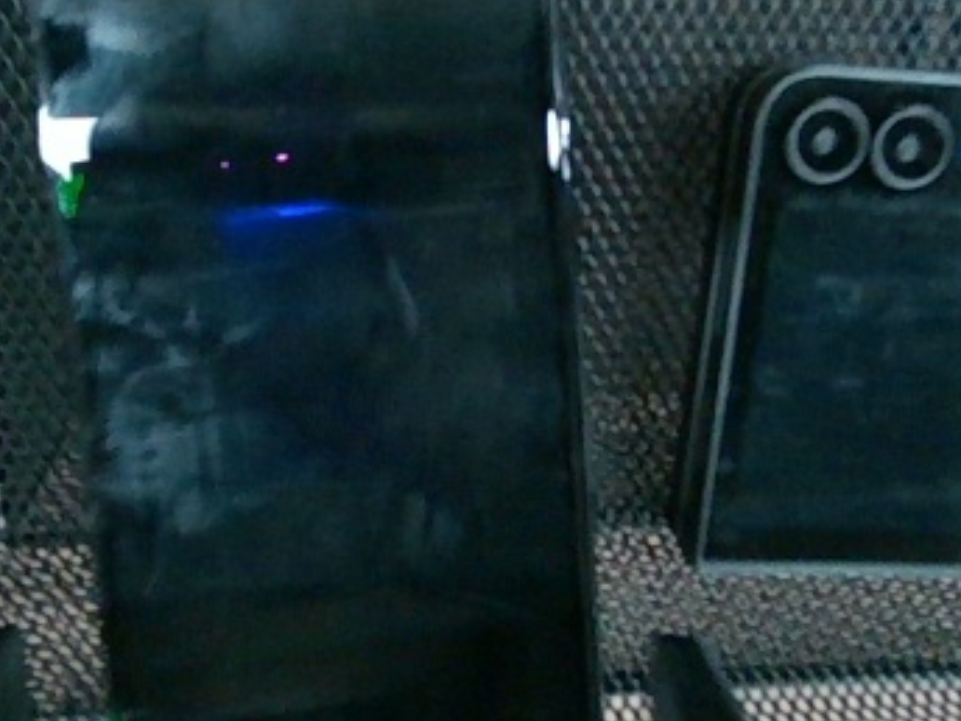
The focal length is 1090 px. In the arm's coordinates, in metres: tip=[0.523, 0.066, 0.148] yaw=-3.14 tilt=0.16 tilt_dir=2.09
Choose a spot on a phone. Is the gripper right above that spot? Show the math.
Phone: at (945, 252)
Where the gripper would land: (347, 627)
Gap right in the picture ~ 0.095 m
Gap up in the picture ~ 0.058 m
Picture right, in the arm's axes = (cos(yaw), sin(yaw)) = (cos(-3.14), sin(-3.14)) = (-1.000, -0.002)
Picture up, in the arm's axes = (-sin(yaw), cos(yaw)) = (0.002, -1.000)
Move = gap right * picture right + gap up * picture up = 0.095 * (-1.000, -0.002) + 0.058 * (0.002, -1.000) = (-0.095, -0.058) m
Target = tip + move = (0.523, 0.066) + (-0.095, -0.058) = (0.428, 0.008) m
Length of the move = sqrt((-0.095)**2 + (-0.058)**2) = 0.111 m
Lined up (within 0.02 m)? 0.111 >= 0.02, so no
